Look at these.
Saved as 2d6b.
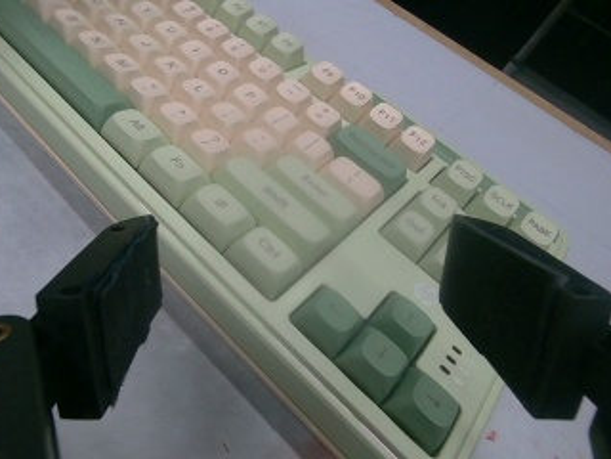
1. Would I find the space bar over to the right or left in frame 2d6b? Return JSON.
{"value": "left"}
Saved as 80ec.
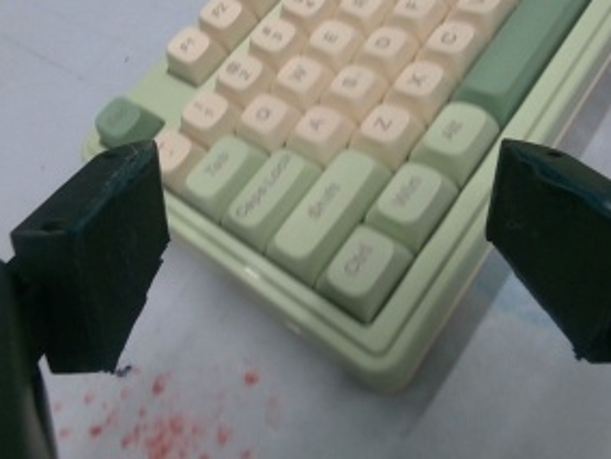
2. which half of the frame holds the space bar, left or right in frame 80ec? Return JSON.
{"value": "right"}
